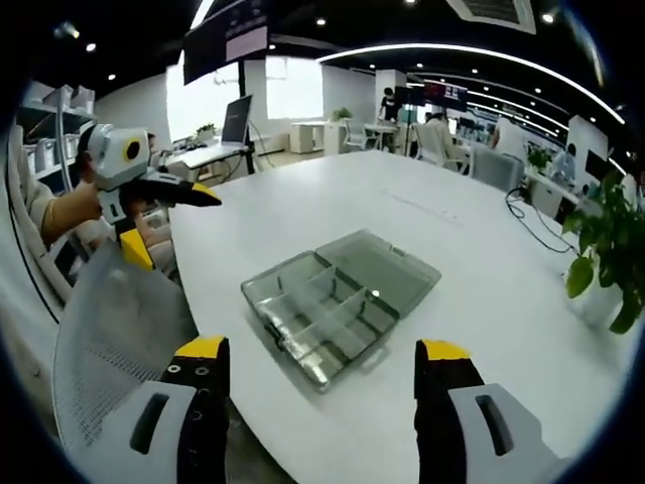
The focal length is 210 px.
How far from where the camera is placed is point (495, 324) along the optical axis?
0.223 meters

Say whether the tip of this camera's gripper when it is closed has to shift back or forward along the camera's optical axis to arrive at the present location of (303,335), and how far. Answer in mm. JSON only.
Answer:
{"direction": "forward", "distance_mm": 69}

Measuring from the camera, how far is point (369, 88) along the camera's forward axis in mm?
4953

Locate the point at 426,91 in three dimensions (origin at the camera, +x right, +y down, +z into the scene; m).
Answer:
(1.293, -1.938, 1.899)

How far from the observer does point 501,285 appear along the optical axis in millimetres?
281

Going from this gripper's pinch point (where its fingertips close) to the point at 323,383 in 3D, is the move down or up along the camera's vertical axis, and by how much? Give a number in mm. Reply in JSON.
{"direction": "down", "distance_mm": 53}

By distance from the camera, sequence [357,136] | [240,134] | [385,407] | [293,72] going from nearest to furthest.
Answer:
[385,407]
[240,134]
[357,136]
[293,72]

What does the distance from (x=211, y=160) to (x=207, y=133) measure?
8.199ft

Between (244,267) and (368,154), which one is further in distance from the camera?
(368,154)

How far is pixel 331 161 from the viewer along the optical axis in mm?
929

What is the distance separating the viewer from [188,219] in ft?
1.679

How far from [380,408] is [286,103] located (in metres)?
5.413

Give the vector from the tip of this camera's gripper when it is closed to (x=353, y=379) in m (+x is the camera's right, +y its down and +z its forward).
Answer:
(0.028, 0.080, 0.069)

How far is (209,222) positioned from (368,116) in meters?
6.415

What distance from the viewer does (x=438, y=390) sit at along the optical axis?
80mm

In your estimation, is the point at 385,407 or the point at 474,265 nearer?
the point at 385,407

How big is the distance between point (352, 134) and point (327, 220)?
335.7 cm

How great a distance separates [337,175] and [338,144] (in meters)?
3.141

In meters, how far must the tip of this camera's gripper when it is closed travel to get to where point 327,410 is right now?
0.109

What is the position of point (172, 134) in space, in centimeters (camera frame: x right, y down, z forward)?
(-299.7, -223.9, 303.7)

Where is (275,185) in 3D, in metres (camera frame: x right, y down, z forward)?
(-0.160, -0.208, 0.687)

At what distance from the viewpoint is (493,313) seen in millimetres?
239

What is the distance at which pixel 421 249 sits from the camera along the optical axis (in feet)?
1.239

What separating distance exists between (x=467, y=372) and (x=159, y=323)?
32.1 centimetres

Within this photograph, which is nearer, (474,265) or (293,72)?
(474,265)

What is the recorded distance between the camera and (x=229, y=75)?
3062mm

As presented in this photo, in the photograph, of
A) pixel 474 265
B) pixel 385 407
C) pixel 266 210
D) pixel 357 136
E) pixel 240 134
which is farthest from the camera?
pixel 357 136
